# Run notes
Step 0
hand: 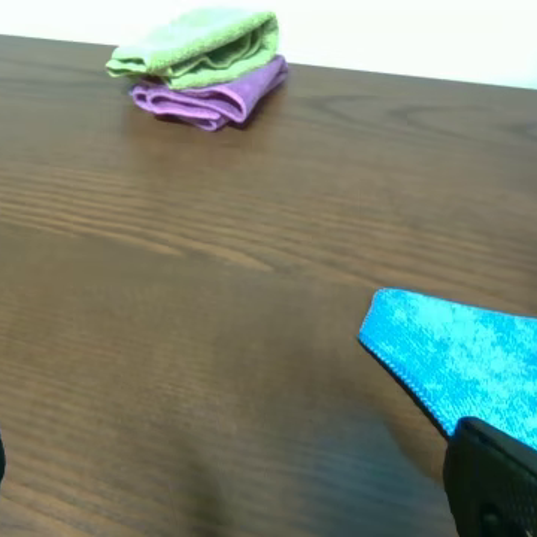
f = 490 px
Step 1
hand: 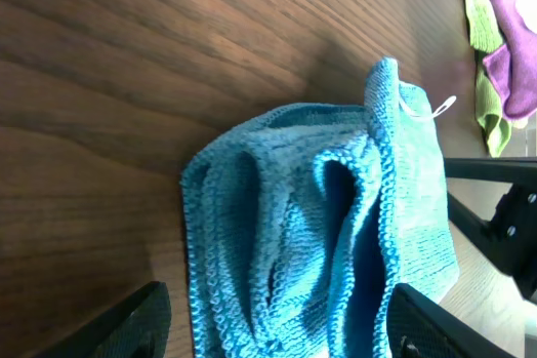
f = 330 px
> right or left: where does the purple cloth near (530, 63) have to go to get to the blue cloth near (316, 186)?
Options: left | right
left
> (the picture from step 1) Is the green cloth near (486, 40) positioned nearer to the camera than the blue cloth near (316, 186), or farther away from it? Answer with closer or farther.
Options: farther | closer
farther
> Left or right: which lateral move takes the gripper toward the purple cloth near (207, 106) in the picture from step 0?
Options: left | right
left
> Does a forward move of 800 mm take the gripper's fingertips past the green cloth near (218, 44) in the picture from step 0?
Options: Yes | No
Yes
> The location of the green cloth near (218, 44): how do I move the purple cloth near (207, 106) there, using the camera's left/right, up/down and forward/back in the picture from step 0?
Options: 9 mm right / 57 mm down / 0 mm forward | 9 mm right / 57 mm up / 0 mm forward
9 mm right / 57 mm up / 0 mm forward
